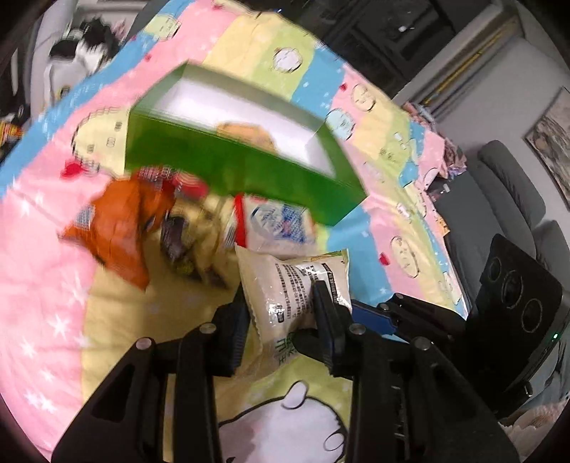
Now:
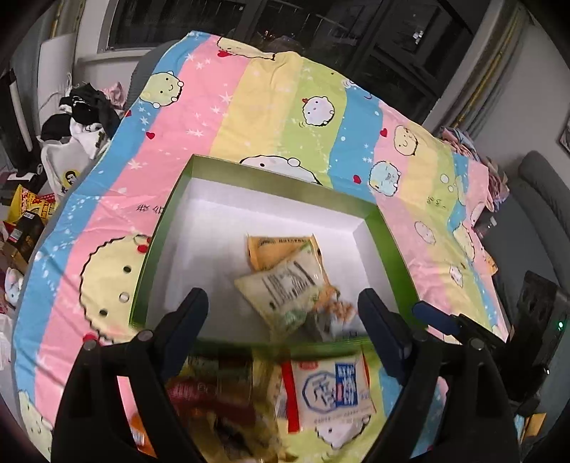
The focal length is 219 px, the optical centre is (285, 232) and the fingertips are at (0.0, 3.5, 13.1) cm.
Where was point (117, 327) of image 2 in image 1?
[99, 155]
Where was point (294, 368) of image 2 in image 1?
[246, 199]
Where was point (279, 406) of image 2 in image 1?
[228, 231]
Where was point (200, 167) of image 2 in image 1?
[190, 73]
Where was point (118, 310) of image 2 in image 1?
[103, 148]
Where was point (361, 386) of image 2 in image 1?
[307, 231]
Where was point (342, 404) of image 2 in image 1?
[289, 237]
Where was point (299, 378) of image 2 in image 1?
[249, 205]
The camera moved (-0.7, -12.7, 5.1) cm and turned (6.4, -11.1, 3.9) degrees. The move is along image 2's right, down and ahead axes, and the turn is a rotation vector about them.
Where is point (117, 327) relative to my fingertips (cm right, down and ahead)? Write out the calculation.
Match in image 1: (99, 155)
Lens distortion: too large to triangulate
Depth ≈ 13.6 cm
Right of the camera ≈ -14.9 cm
Down from the camera ≈ 8.4 cm
From the fingertips = (right, down, depth) − fingertips = (-14.9, 8.4, 13.6) − (0.0, 3.5, 13.1) = (-14.9, 4.9, 0.5) cm
If I closed now, would that point be between the fingertips? no
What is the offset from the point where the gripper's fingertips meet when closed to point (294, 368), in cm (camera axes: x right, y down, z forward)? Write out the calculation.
Match in image 1: (246, 199)
Lens distortion: too large to triangulate
Depth ≈ 16.5 cm
Right of the camera ≈ 0.8 cm
Down from the camera ≈ 11.9 cm
From the fingertips = (right, down, depth) − fingertips = (0.8, 11.9, 16.5) − (0.0, 3.5, 13.1) = (0.8, 8.4, 3.4) cm
If I closed now, would that point be between the fingertips? no
